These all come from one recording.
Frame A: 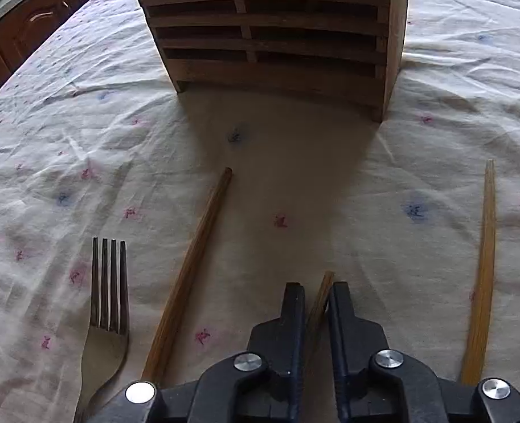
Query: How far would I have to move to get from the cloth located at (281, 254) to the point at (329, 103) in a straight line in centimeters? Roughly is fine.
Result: About 9 cm, straight-line.
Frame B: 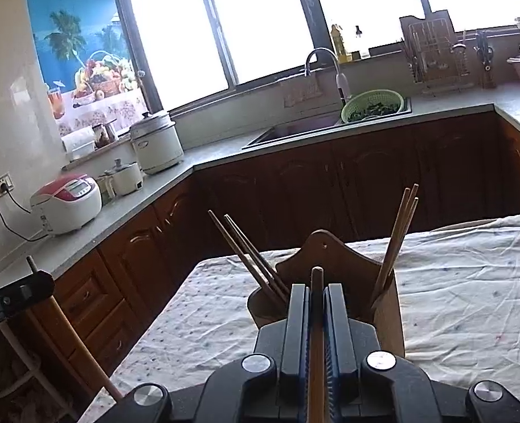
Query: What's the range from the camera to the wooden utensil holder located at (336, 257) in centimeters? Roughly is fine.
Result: Looks like 36 cm.
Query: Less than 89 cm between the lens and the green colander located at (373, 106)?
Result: No
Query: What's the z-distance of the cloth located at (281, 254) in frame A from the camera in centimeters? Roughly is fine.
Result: Approximately 14 cm.
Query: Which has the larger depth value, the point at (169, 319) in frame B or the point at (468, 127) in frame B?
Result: The point at (468, 127) in frame B is deeper.
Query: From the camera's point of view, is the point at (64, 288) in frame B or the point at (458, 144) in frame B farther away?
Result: The point at (458, 144) in frame B is the more distant one.
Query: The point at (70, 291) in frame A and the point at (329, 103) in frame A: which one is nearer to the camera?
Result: The point at (70, 291) in frame A is closer to the camera.
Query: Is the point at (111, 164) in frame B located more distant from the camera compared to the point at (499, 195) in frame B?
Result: Yes
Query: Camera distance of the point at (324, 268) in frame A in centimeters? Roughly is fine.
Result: It's roughly 13 cm from the lens.
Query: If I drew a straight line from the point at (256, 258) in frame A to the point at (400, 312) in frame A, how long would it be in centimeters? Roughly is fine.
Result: My estimate is 6 cm.
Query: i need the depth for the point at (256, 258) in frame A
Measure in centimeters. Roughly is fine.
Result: Close to 14 cm.
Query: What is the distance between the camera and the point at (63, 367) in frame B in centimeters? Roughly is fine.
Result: About 97 cm.
